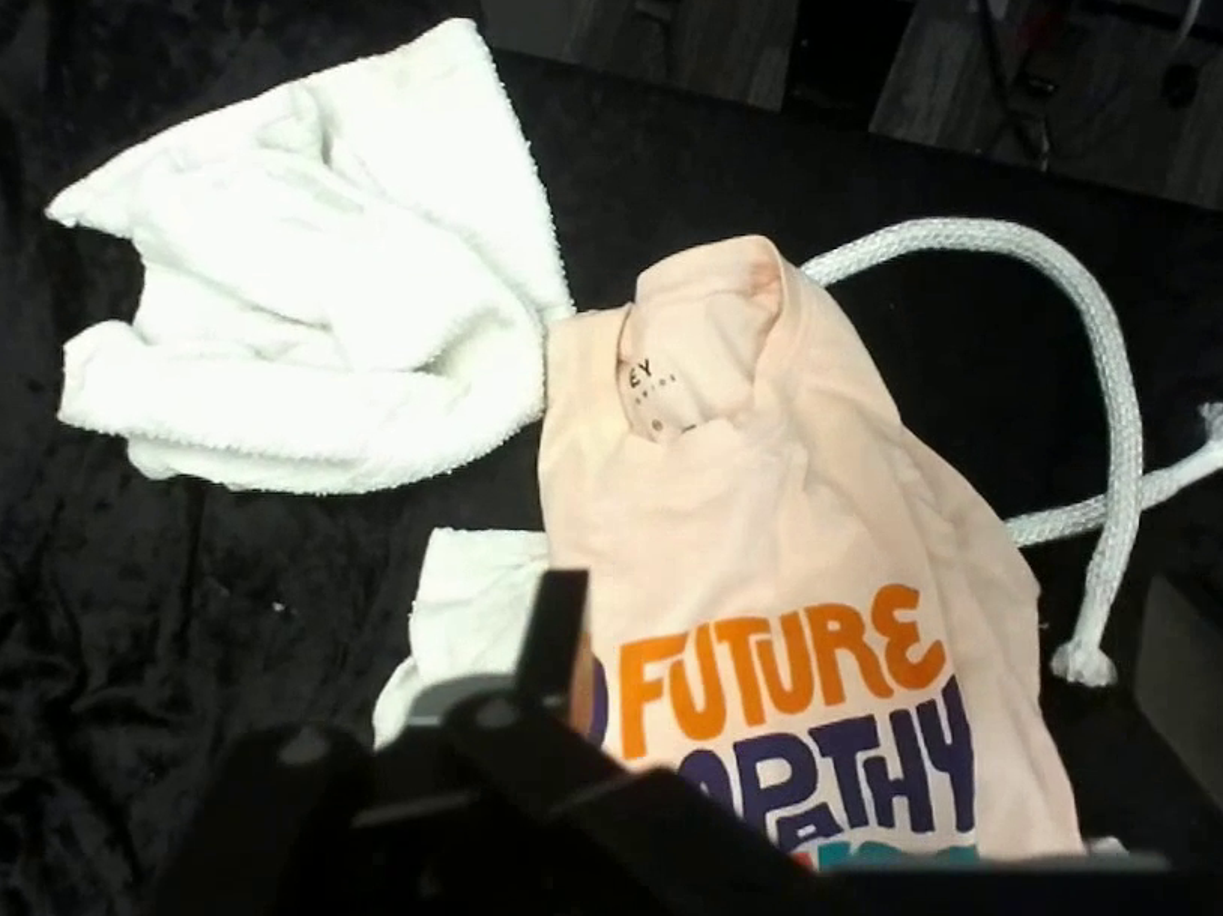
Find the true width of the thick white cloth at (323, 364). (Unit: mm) Approx. 228 millimetres.
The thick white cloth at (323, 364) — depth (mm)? Approx. 486 millimetres.
